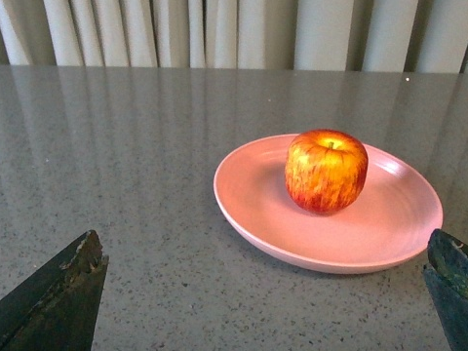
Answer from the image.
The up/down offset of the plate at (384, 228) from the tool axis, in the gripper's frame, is 14.9 centimetres down.
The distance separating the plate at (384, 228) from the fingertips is 26.3 centimetres.
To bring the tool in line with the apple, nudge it right.
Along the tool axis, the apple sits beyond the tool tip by 18.4 centimetres.
